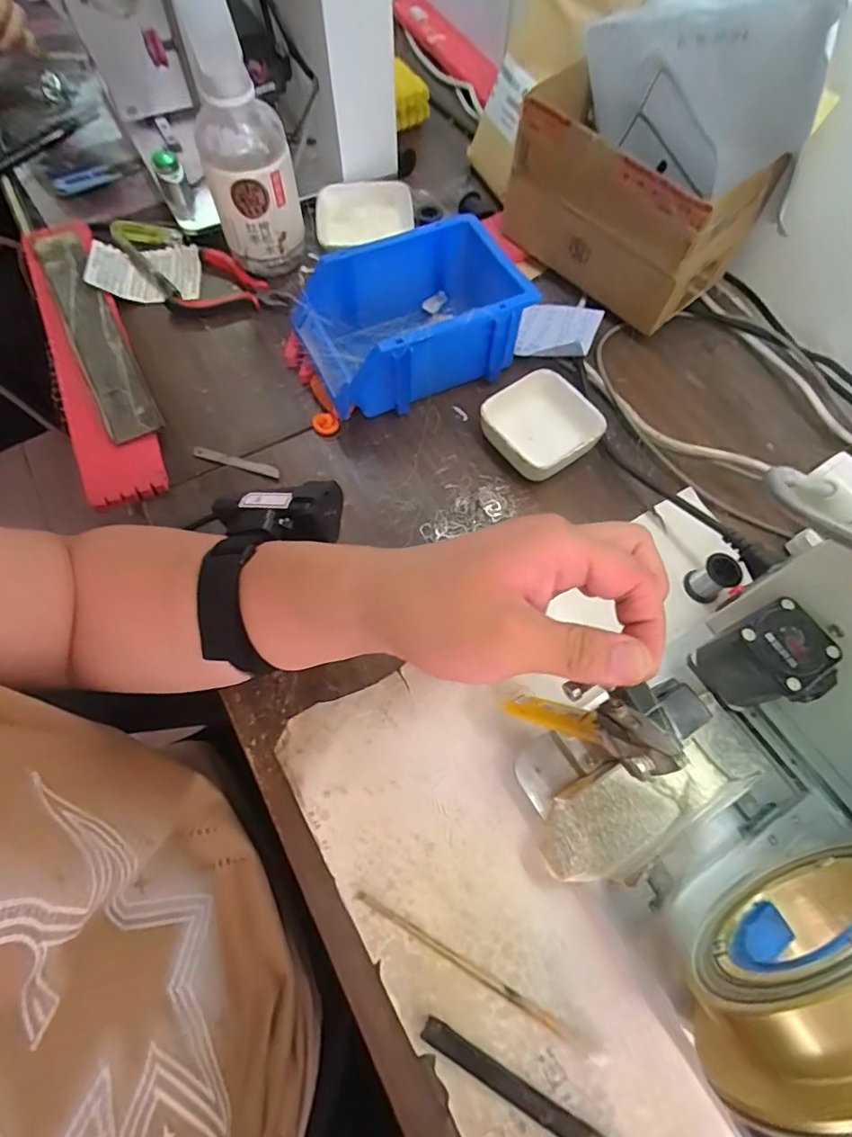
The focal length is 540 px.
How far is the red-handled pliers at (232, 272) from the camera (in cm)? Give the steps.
Edge pixels: (166, 298), (294, 298)
Physical span parallel to the image plane ≈ 12.9 cm
Apparent span = 294 - 166 = 128 px
Depth = focal length · physical span / apparent span = 540 · 12.9 / 128 = 54.4 cm
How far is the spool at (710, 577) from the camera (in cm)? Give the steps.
Edge pixels: (687, 594), (739, 562)
Physical span parallel to the image plane ≈ 4.5 cm
Apparent span = √((739 - 687)² + (594 - 562)²) = 61 px
Depth = focal length · physical span / apparent span = 540 · 4.5 / 61 = 39.8 cm
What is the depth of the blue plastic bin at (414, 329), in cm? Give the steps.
Edge pixels: (314, 369), (537, 288)
Physical span parallel to the image plane ≈ 20.9 cm
Apparent span = √((537 - 314)² + (369 - 288)²) = 237 px
Depth = focal length · physical span / apparent span = 540 · 20.9 / 237 = 47.6 cm
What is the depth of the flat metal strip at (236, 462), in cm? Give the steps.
Edge pixels: (192, 451), (280, 475)
Physical span parallel to the image plane ≈ 7.6 cm
Apparent span = √((280 - 192)² + (475 - 451)²) = 91 px
Depth = focal length · physical span / apparent span = 540 · 7.6 / 91 = 45.1 cm
